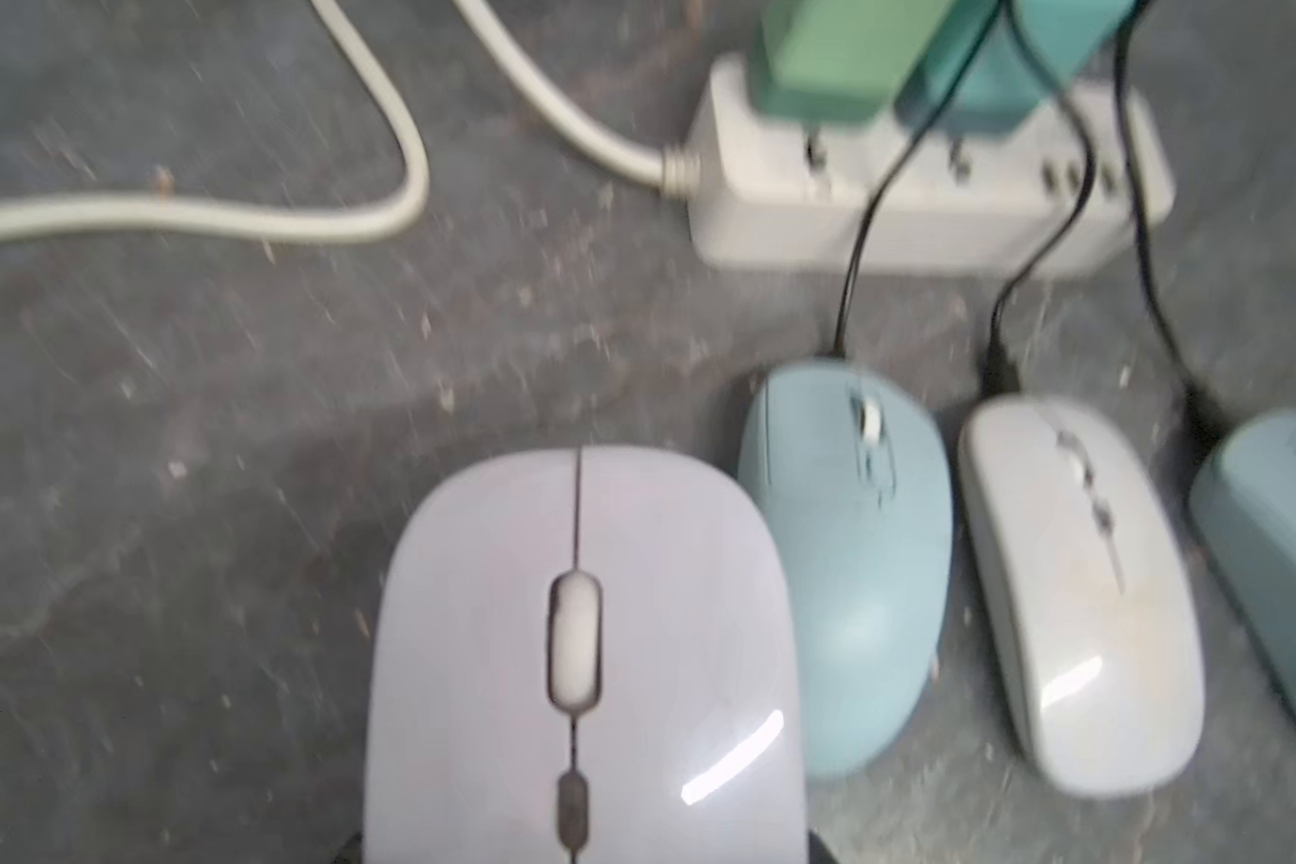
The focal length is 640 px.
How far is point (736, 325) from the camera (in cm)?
21.1
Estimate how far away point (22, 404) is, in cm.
17.5
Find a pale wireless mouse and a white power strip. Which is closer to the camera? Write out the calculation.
Pale wireless mouse: pixel (1086, 587), depth ≈ 17.5 cm
White power strip: pixel (979, 199), depth ≈ 20.1 cm
Depths: 17.5 < 20.1
Answer: pale wireless mouse
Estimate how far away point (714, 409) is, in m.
0.20
